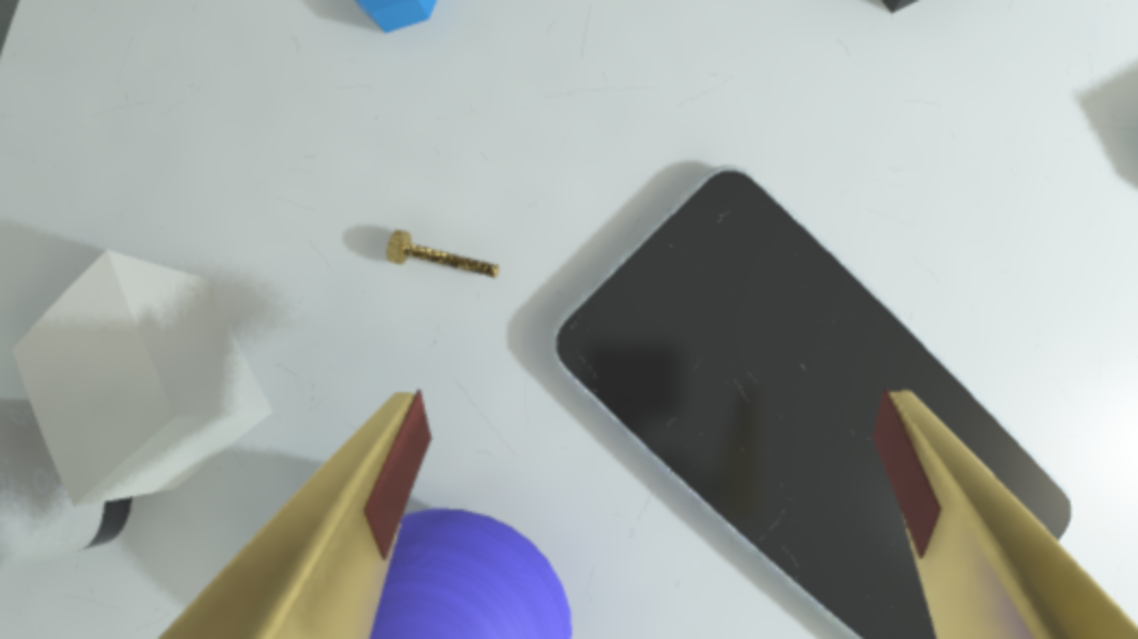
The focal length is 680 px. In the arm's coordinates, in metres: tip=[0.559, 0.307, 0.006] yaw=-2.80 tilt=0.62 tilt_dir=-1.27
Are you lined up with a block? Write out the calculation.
Block: at (135, 380)
Where the gripper would land, going straight down: (645, 404)
Offset right in the picture ~ -0.122 m
Offset up in the picture ~ -0.001 m
Picture right, in the arm's axes = (cos(yaw), sin(yaw)) = (cos(-2.80), sin(-2.80)) = (-0.942, -0.335)
Picture up, in the arm's axes = (-sin(yaw), cos(yaw)) = (0.335, -0.942)
Move = offset right * picture right + offset up * picture up = -0.122 * (-0.942, -0.335) + (-0.001) * (0.335, -0.942) = (0.115, 0.042) m
New position = tip + move = (0.559, 0.307) + (0.115, 0.042) = (0.674, 0.349) m
Length of the move = sqrt(0.115**2 + 0.042**2) = 0.122 m
Lined up (within 0.02 m)? 0.122 >= 0.02, so no
